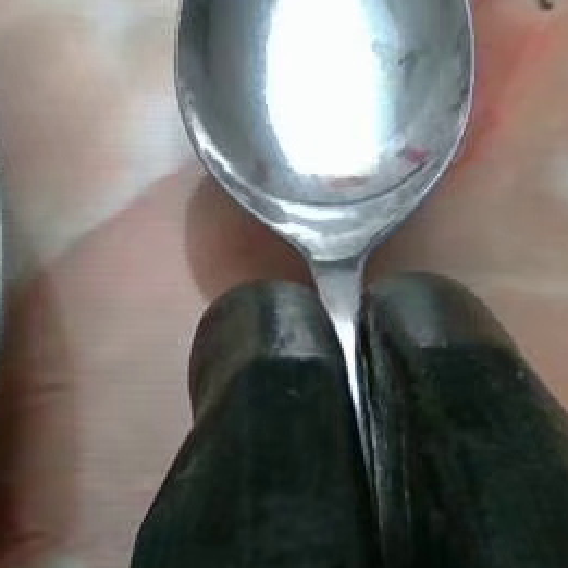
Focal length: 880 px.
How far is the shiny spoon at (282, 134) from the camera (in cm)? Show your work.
Physical span ~ 3.4 cm
Edge pixels: (182, 105), (436, 180)
Apparent span = sqrt((436 - 182)**2 + (180 - 105)**2) = 265 px
Depth = focal length * physical span / apparent span = 880 * 3.4 / 265 = 11.3 cm
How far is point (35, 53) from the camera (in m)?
0.146
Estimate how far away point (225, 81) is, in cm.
11.3
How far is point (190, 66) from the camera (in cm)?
11.4
